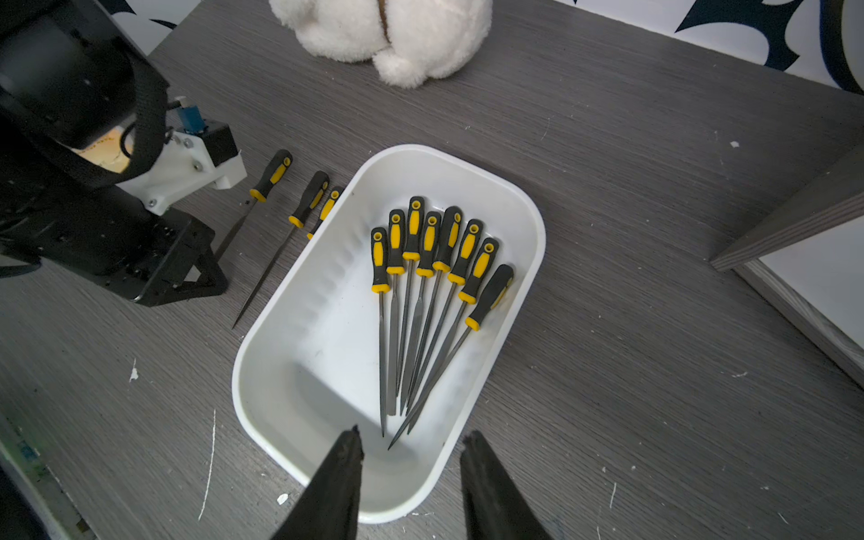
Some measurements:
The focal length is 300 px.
Query: how far till the fingertips are even with the black-and-yellow-handled steel file at (313, 192)
Result: 0.256 m
Query: distance from fingertips to the plush toy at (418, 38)?
Result: 0.337 m
Query: What side-to-side motion aligns the claw with the white storage box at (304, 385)?
Result: Left by 0.100 m
Query: What's the left-right and up-down distance between where the gripper is pointing and the black-and-yellow-handled steel file at (313, 192)?
Result: Left by 0.110 m and up by 0.016 m
Query: How far must I push the gripper forward so the fingertips line up with the white storage box?
Result: 0.135 m
